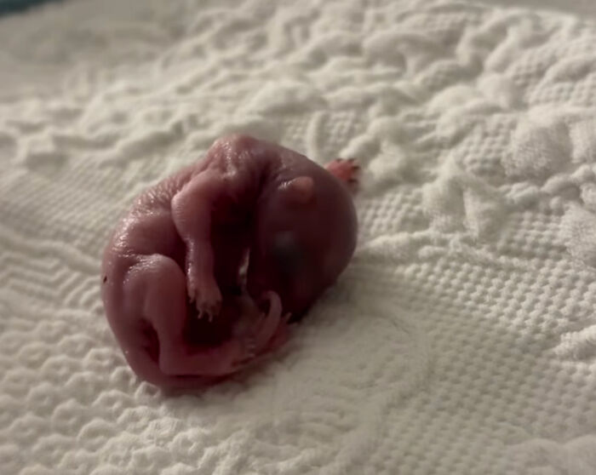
How much jaw opening does the newborn hairless animal require in cm? Reply in plain English.
roughly 2.1 cm
